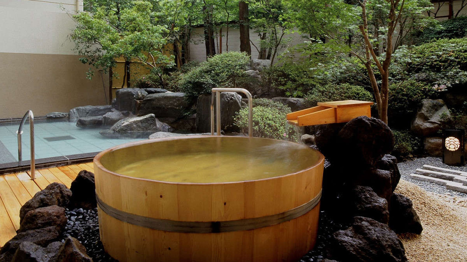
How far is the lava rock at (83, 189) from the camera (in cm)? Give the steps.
Endpoints: (83, 169), (83, 208)
True size ≈ 31.7 cm
Size in the image = 208 − 169 = 39 px
Focal length ≈ 340 px
Distance = focal length × true size / size in the image = 340 × 31.7 / 39 = 276.4 cm
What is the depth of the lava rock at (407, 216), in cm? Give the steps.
Endpoints: (400, 193), (400, 233)
True size ≈ 29.3 cm
Size in the image = 233 − 193 = 40 px
Distance = focal length × true size / size in the image = 340 × 29.3 / 40 = 249.1 cm
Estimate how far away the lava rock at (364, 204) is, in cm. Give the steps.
Endpoints: (345, 197), (388, 208)
True size ≈ 29.4 cm
Size in the image = √((388 − 345)² + (208 − 197)²) = 44 px
Distance = focal length × true size / size in the image = 340 × 29.4 / 44 = 227.2 cm
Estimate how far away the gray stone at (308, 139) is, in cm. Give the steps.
Endpoints: (300, 139), (314, 139)
True size ≈ 22.4 cm
Size in the image = 314 − 300 = 14 px
Distance = focal length × true size / size in the image = 340 × 22.4 / 14 = 544.0 cm
